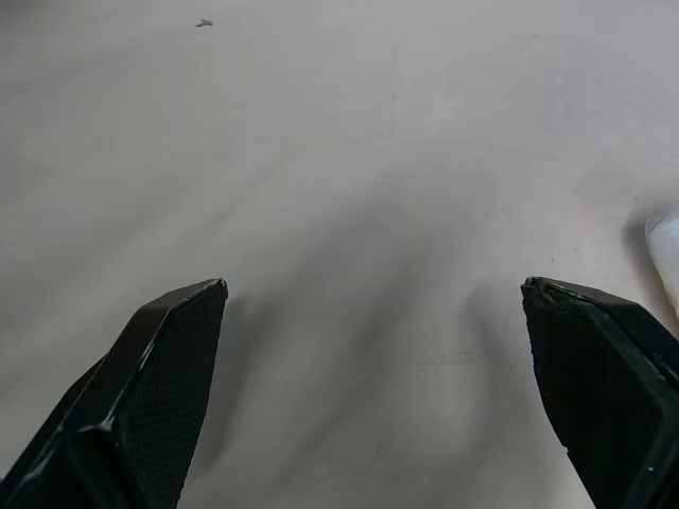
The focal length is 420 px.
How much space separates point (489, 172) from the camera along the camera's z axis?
15.6 centimetres

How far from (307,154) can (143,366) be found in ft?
0.368

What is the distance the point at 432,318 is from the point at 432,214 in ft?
0.129

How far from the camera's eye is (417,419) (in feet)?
0.347

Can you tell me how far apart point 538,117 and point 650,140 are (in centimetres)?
4.5

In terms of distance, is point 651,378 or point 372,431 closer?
point 651,378

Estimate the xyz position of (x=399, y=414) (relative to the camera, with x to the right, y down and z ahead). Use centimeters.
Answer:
(1.7, 4.2, 10.7)

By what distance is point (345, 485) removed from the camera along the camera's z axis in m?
0.097

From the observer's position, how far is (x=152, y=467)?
0.206 feet

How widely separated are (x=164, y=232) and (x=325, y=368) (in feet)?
0.232

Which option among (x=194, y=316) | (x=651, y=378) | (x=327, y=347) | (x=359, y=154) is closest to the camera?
(x=651, y=378)

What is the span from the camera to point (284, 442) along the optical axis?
102 millimetres

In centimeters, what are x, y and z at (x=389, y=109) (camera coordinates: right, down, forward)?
(2.3, -5.9, 17.4)

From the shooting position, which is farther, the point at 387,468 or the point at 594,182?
the point at 594,182

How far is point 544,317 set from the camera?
0.284 ft

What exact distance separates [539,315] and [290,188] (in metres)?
0.093

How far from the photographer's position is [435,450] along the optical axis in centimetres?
10.1

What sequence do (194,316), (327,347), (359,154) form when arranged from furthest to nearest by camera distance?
(359,154) → (327,347) → (194,316)

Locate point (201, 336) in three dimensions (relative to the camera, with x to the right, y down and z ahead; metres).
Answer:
(-0.027, 0.017, 0.085)

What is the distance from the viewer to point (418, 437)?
0.103m

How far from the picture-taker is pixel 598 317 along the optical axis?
71 mm

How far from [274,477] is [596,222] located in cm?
13.2

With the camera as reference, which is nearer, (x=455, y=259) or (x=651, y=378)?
(x=651, y=378)
